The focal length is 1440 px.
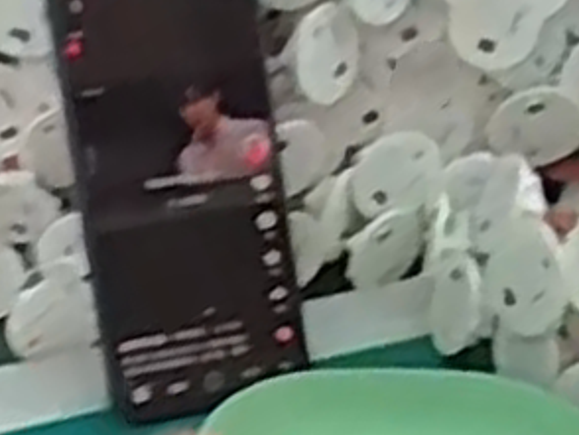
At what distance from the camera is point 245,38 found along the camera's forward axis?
52.3 centimetres

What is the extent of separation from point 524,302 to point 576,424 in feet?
0.160

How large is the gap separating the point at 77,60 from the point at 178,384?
0.394 ft

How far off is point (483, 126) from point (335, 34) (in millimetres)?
82

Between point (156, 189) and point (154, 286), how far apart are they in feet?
0.114

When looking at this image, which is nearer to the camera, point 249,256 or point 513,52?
point 249,256

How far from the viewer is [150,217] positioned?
20.33 inches

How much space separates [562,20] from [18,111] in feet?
0.738

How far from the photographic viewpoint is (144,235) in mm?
516

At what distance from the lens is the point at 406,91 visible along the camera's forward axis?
1.975 ft

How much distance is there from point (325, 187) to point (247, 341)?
89 millimetres

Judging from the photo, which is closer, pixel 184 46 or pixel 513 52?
pixel 184 46

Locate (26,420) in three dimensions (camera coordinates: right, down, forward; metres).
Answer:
(-0.094, 0.072, 0.508)

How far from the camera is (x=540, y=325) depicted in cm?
51.5

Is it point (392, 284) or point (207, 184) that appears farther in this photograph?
point (392, 284)

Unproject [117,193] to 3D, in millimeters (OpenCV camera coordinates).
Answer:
(-61, -9, 512)

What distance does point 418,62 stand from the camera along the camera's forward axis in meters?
0.599

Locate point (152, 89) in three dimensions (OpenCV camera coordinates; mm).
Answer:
(-48, -45, 512)

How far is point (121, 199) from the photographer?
1.683 ft

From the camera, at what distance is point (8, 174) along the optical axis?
54.6 cm

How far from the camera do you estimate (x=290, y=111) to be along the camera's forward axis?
56.4cm
